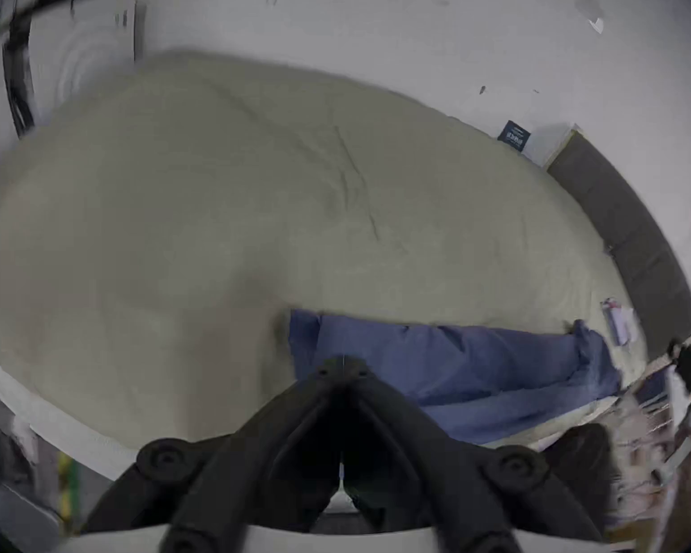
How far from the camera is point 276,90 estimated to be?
0.509 metres

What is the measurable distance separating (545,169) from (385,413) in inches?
62.54

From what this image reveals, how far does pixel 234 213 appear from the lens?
0.275m

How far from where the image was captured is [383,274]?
297 mm

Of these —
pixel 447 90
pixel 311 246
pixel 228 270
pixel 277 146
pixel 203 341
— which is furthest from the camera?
pixel 447 90

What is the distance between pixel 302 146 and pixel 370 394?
1.328ft

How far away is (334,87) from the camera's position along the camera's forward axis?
0.640 metres

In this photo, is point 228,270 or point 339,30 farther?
point 339,30

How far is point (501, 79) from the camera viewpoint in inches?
29.88

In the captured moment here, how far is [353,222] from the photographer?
0.325 metres

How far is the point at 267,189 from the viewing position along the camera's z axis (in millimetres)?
309

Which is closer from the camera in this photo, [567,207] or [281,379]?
[281,379]

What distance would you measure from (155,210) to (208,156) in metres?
0.122

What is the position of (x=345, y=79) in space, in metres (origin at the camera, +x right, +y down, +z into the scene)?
(-0.001, -0.737, 0.764)

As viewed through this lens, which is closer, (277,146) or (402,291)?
(402,291)

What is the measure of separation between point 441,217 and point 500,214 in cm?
20.9

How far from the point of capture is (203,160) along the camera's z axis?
0.991ft

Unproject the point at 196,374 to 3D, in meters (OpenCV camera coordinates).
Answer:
(-0.126, 0.086, 0.185)

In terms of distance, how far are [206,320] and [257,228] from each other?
0.392 ft

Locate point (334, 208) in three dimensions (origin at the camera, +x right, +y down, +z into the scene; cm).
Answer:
(-1.4, -9.0, 32.7)

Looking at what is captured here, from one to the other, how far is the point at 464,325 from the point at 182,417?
12.52 inches

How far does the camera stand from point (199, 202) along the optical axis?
0.268m

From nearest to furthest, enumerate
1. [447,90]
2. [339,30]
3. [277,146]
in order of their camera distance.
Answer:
[277,146] → [339,30] → [447,90]
